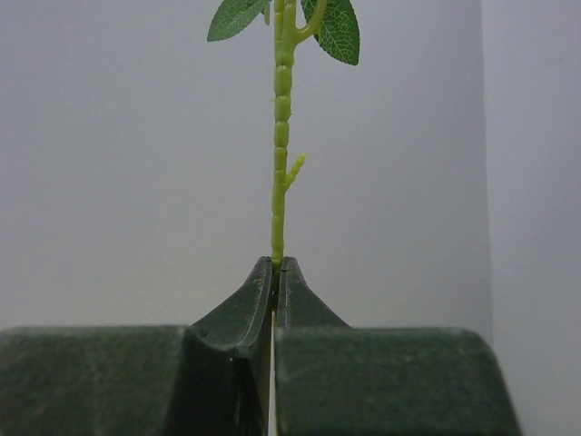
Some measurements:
Is the spot at 127,55 in excess of 23 centimeters from the lens?
a. Yes b. No

a

Distance from camera to the spot at 342,97: does it exceed 70 centimeters?
a. Yes b. No

b

At what distance from the camera does the spot at 385,208 appear?
a. 74.8 centimeters b. 33.3 centimeters c. 49.9 centimeters d. 22.2 centimeters

c

How far back from the lens is the spot at 54,134?
a. 41.6 centimeters b. 23.0 centimeters

a

How far does the spot at 349,119 lie from the point of view of this shot?
a. 46.7 centimeters b. 21.3 centimeters

a

Depth-wise, the spot at 209,326 or the spot at 552,337: which comes first?
a. the spot at 209,326 b. the spot at 552,337

a

